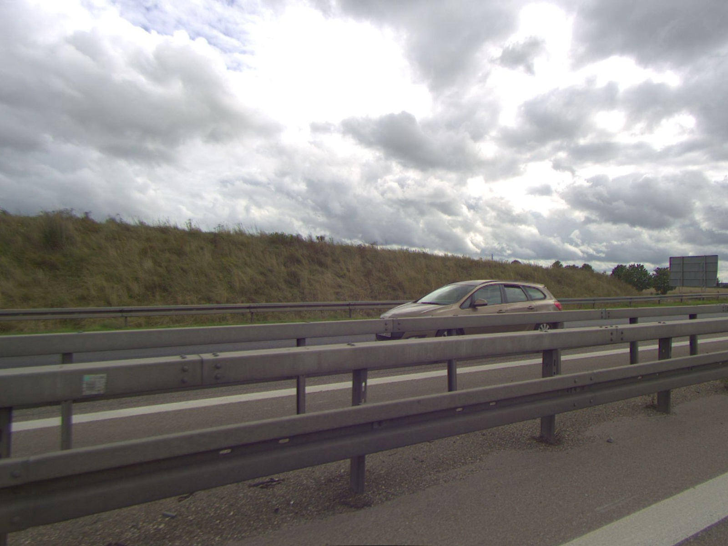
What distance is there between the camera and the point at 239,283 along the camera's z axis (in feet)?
86.5

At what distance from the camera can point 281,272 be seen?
28.4 meters

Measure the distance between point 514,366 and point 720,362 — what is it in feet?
9.22

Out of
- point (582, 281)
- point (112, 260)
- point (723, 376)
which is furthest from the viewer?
point (582, 281)

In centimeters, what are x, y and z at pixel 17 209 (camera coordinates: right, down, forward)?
(-1861, -329, 2492)

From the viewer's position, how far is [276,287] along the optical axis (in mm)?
27362

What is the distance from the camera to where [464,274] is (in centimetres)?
3858

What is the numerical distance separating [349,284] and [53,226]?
16.8 meters

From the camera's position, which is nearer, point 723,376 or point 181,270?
point 723,376

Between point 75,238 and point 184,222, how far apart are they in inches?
269

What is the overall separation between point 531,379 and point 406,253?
31.2 meters

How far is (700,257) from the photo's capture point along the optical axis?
40312mm

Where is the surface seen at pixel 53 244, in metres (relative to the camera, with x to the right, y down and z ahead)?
(-16.02, -1.44, 23.88)

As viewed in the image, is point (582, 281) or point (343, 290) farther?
point (582, 281)

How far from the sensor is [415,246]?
39.6m

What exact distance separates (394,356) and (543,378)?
164 inches

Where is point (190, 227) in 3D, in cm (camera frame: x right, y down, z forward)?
(-1129, -283, 2976)

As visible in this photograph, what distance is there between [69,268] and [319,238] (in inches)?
674

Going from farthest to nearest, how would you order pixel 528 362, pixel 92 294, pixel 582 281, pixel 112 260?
pixel 582 281 > pixel 112 260 > pixel 92 294 > pixel 528 362

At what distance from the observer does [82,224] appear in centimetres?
2597

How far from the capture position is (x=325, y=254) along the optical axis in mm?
32080

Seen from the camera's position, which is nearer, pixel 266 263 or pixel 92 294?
pixel 92 294

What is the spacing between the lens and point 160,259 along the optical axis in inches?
1009
